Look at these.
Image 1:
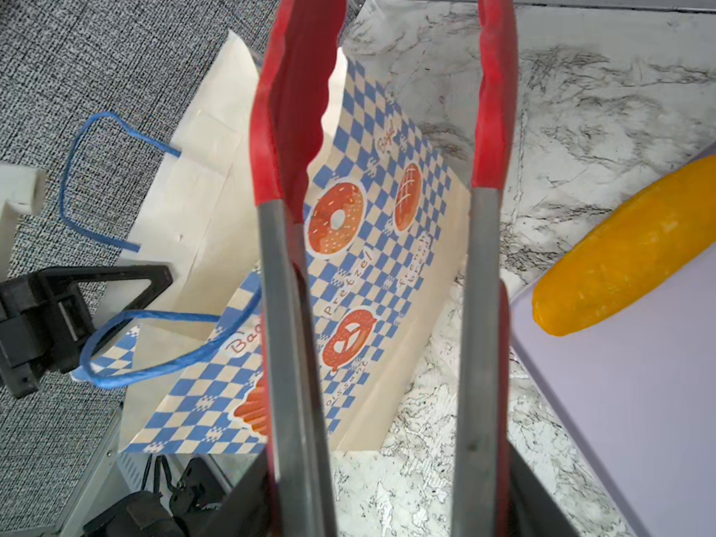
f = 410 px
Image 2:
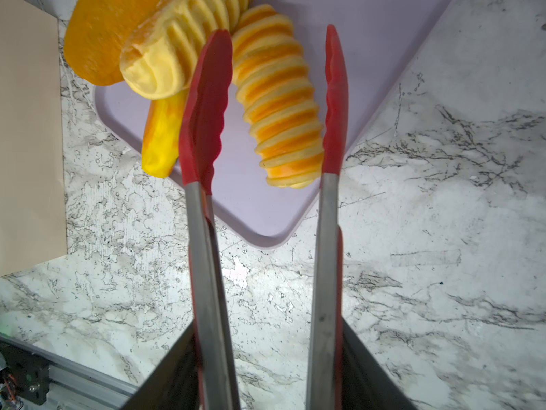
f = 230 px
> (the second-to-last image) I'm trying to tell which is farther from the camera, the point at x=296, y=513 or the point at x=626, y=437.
point at x=626, y=437
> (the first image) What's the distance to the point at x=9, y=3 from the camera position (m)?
0.464
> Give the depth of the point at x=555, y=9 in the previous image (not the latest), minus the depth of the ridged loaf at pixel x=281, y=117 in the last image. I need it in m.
0.295
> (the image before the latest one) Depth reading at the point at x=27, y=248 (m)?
0.575
